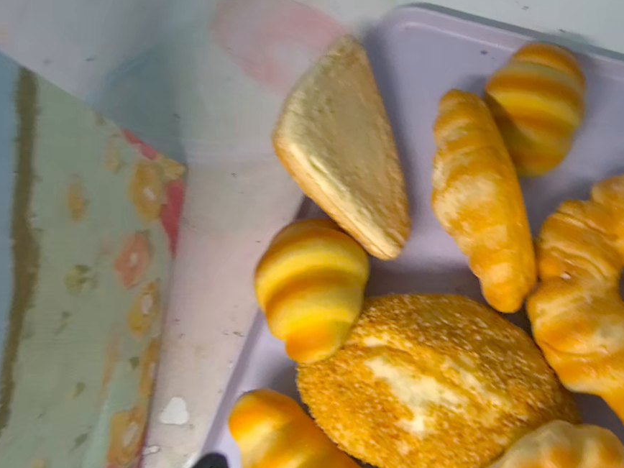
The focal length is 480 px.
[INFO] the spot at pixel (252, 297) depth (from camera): 37.6 cm.
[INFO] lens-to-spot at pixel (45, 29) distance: 50.5 cm.
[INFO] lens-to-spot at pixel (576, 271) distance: 25.9 cm.
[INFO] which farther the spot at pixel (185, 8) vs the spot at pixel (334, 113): The spot at pixel (185, 8).
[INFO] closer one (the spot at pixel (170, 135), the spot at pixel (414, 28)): The spot at pixel (414, 28).
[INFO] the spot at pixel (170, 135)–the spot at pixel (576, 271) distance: 32.8 cm.
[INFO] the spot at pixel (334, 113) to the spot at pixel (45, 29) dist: 33.2 cm.
